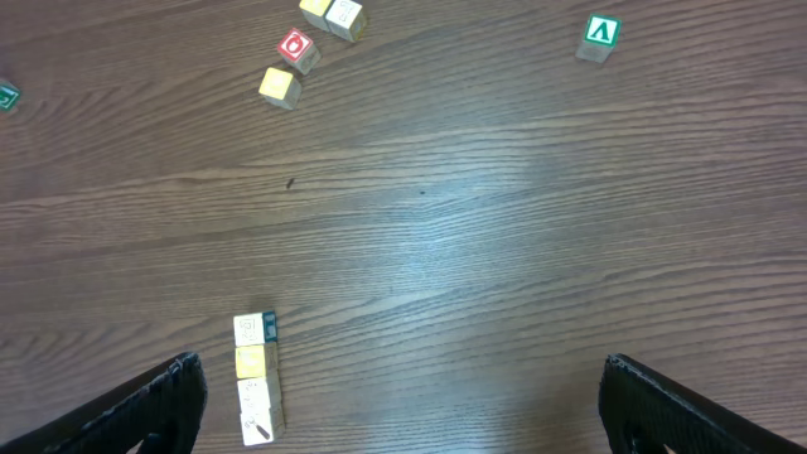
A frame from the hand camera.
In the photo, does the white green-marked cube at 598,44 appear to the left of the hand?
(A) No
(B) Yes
A
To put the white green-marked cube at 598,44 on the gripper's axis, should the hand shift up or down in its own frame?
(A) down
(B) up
B
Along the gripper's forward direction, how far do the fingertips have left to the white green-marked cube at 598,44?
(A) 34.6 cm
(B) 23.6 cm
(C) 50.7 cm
A
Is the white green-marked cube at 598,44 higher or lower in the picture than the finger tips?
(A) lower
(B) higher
B
